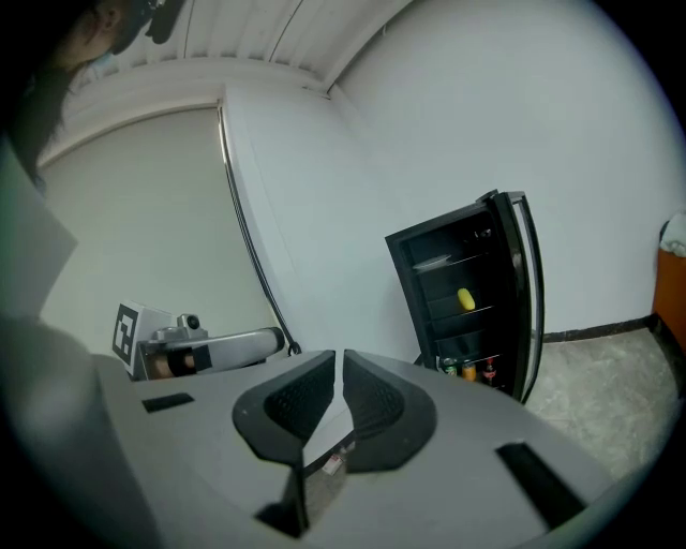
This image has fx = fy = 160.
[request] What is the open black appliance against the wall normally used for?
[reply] It is normally used to keep food and drinks cold.
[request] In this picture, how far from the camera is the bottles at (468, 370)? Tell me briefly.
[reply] Close to 541 mm.
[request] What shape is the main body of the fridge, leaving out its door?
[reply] A rectangular box
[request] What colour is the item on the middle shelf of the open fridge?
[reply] The item on the middle shelf is yellow.
